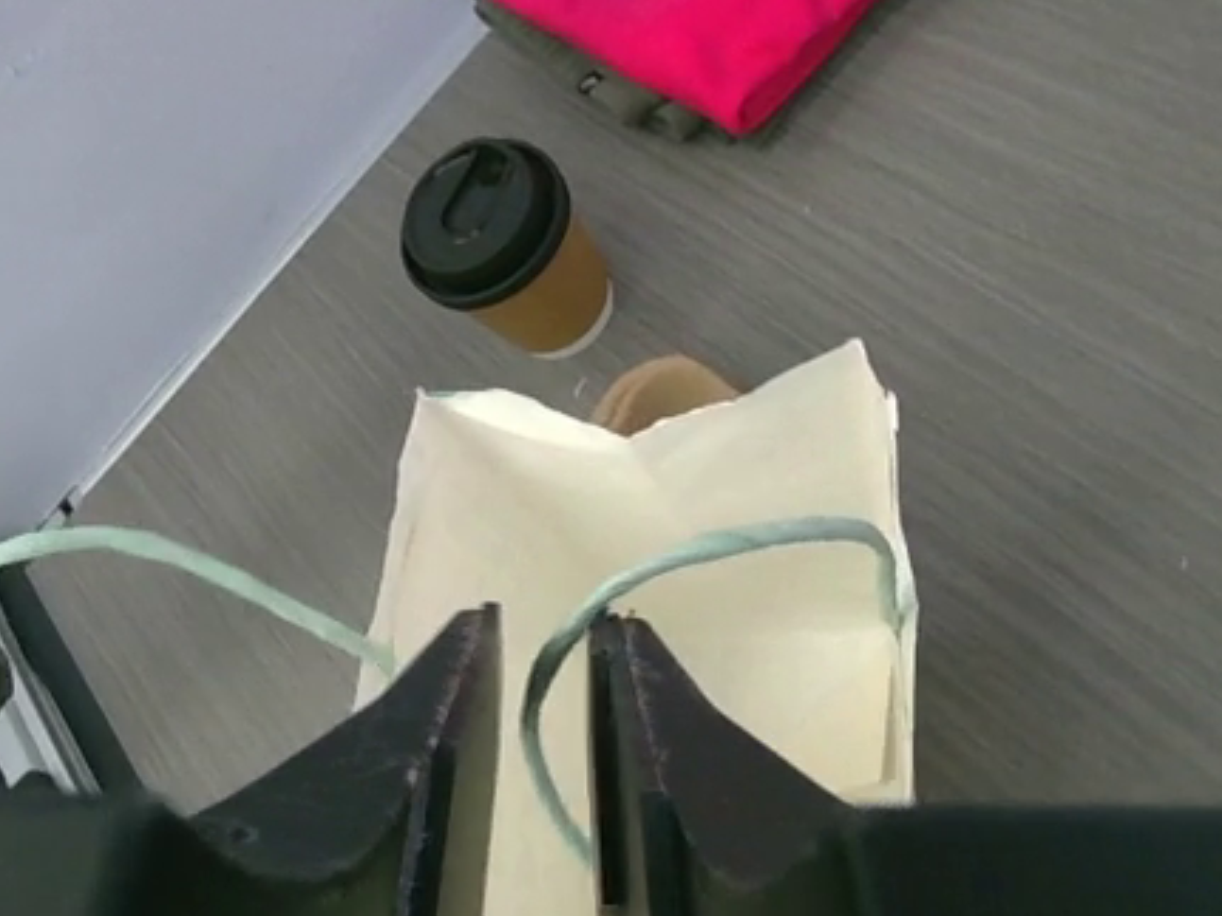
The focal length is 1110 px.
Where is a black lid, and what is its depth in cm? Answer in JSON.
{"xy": [489, 211], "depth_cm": 51.3}
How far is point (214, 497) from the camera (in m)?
0.680
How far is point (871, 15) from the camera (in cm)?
58.4
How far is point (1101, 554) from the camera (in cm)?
44.8
